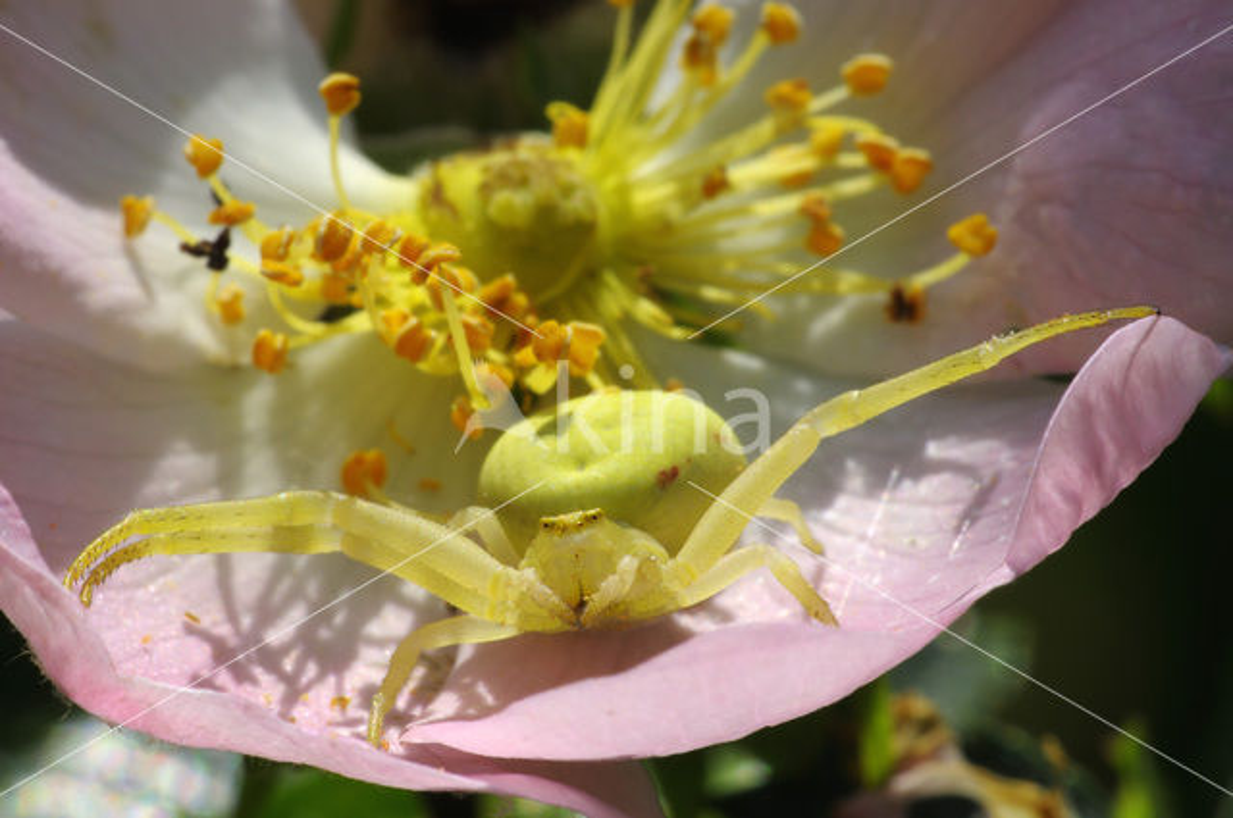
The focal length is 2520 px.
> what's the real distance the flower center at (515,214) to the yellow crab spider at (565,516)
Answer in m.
0.011m
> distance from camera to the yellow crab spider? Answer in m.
0.056m
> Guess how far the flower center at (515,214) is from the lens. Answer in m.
0.064m
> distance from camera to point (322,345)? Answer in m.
0.064m
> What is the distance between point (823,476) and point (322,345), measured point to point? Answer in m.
0.013m
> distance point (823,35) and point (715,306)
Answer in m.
0.008m
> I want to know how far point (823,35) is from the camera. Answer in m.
0.067m
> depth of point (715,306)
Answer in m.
0.066m
